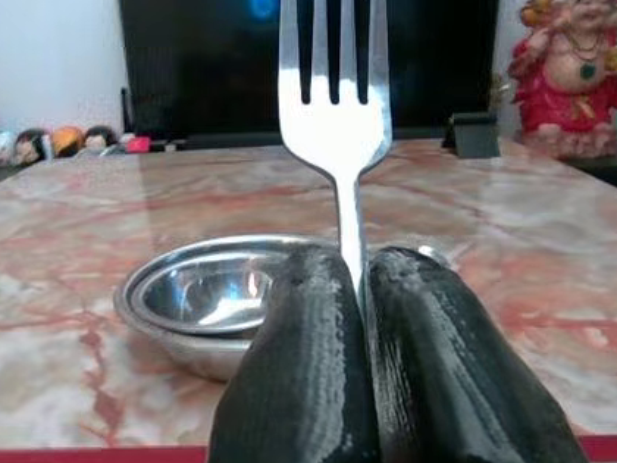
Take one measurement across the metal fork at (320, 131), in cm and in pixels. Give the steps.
Real size ≈ 2.1 cm
Edges: (283, 133), (391, 128)
Apparent size = sqrt((391 - 283)^2 + (133 - 128)^2) = 108 px
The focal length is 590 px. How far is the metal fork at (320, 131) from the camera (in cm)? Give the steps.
Depth = focal length * real size / apparent size = 590 * 2.1 / 108 = 11.5 cm
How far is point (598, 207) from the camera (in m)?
0.636
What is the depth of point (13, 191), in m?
0.881
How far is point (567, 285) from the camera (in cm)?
45.1
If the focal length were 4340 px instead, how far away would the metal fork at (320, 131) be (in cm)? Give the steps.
Depth = focal length * real size / apparent size = 4340 * 2.1 / 108 = 84.4 cm
